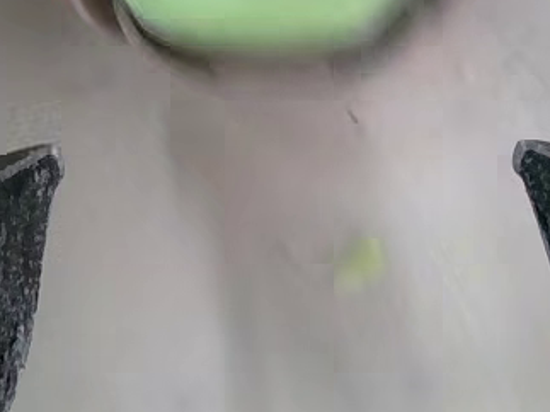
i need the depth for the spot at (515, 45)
134 millimeters.
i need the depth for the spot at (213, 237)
124 millimeters.
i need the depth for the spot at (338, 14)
98 millimeters.
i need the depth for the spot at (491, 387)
121 millimeters.
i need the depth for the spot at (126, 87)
127 millimeters.
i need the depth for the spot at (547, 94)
132 millimeters.
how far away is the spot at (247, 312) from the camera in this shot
123 millimeters.
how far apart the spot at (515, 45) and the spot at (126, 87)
78 millimeters.
